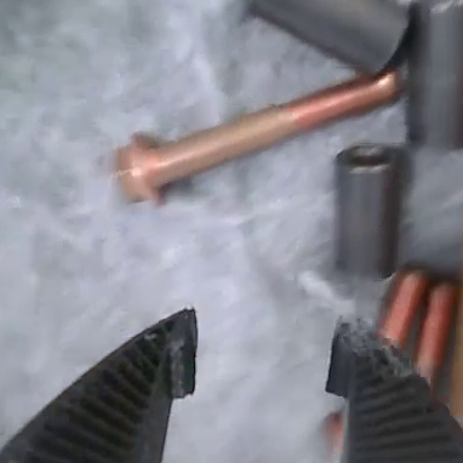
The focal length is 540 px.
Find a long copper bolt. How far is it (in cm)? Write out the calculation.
Location: (253, 133)
Edge pixels: (118, 179), (363, 77)
Span in the image = sqrt((363 - 118)^2 + (179 - 77)^2) = 265 px
Physical span: about 7.5 cm
Depth = focal length * physical span / span in the image = 540 * 7.5 / 265 = 15.3 cm
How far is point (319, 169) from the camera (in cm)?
16.3
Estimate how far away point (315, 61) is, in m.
0.149
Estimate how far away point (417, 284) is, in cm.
17.2
